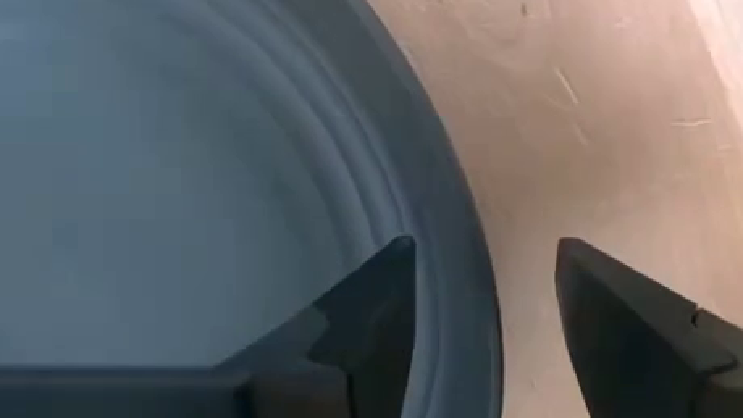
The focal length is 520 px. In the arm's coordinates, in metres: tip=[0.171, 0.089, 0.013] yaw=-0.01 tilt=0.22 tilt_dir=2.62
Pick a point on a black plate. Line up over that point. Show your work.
Black plate: pixel (186, 147)
Going straight down, the gripper lands at: (497, 225)
Offset right in the image ≈ -0.078 m
Offset up in the image ≈ 0.018 m
Image right, in the arm's axes = (cos(yaw), sin(yaw)) = (cos(-0.01), sin(-0.01)) = (1.000, -0.010)
Image up, in the arm's axes = (-sin(yaw), cos(yaw)) = (0.010, 1.000)
Move = offset right × image right + offset up × image up = -0.078 × (1.000, -0.010) + 0.018 × (0.010, 1.000) = (-0.078, 0.019) m
Goal = tip + move = (0.171, 0.089) + (-0.078, 0.019) = (0.093, 0.108) m
Length of the move = √((-0.078)² + 0.019²) = 0.080 m
Lined up before the move (within 0.02 m)? 0.080 ≥ 0.02, so no
